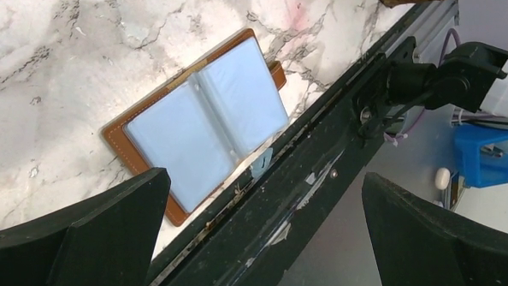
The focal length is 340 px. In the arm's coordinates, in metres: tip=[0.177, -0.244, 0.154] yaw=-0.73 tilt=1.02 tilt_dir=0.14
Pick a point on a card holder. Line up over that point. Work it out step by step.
Card holder: at (115, 134)
Going straight down, the gripper lands at: (133, 144)
Gap right in the picture ~ -0.011 m
Gap up in the picture ~ 0.008 m
Picture right, in the arm's axes = (cos(yaw), sin(yaw)) = (cos(-0.73), sin(-0.73)) = (0.745, -0.667)
Picture up, in the arm's axes = (-sin(yaw), cos(yaw)) = (0.667, 0.745)
Move = gap right * picture right + gap up * picture up = -0.011 * (0.745, -0.667) + 0.008 * (0.667, 0.745) = (-0.003, 0.013) m
New position = tip + move = (0.177, -0.244) + (-0.003, 0.013) = (0.174, -0.231) m
Length of the move = sqrt((-0.003)**2 + 0.013**2) = 0.013 m
Lined up before the move (within 0.02 m)? 0.013 < 0.02, so yes
